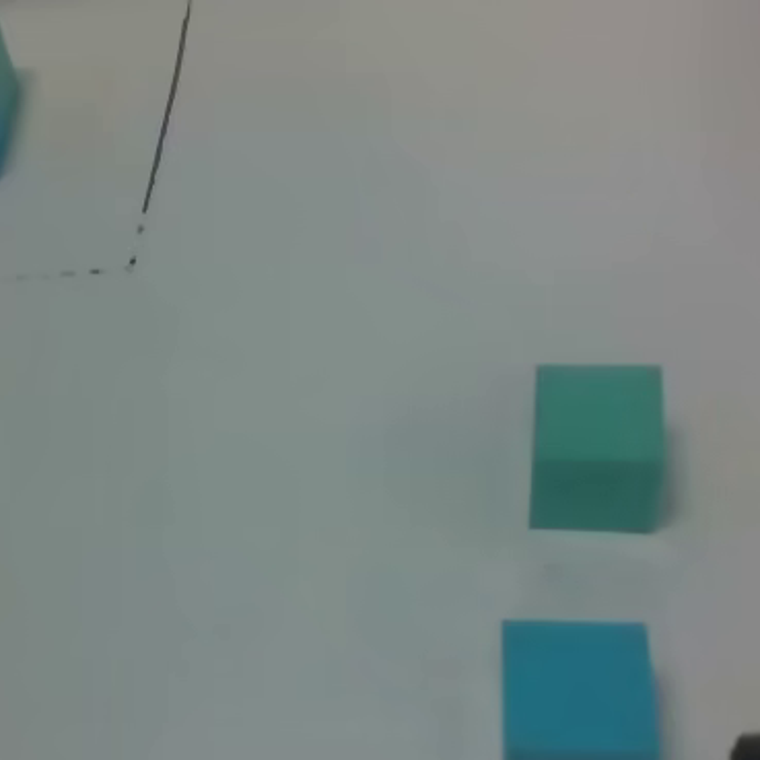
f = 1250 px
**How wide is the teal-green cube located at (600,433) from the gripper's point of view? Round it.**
0.04 metres

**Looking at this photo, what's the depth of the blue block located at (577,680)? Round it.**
0.35 metres

